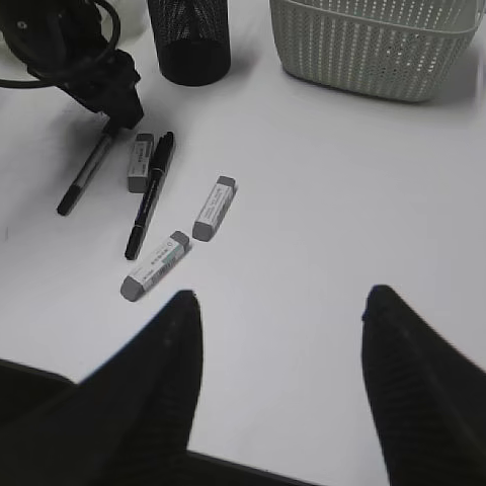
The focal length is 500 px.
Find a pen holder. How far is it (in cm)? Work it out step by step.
Position in the image: (190, 27)
Edge pixels: (156, 44), (229, 39)
Span in the image = sqrt((229 - 156)**2 + (44 - 39)**2) = 73 px
Actual span ~ 6.9 cm
Distance from the camera = focal length * actual span / span in the image = 500 * 6.9 / 73 = 47.3 cm
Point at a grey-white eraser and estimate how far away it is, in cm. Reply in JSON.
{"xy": [215, 208], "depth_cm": 39.7}
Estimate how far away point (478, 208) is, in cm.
42.2
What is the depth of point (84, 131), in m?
0.454
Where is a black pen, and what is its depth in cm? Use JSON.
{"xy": [163, 152], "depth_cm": 43.2}
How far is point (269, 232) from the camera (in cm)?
39.7
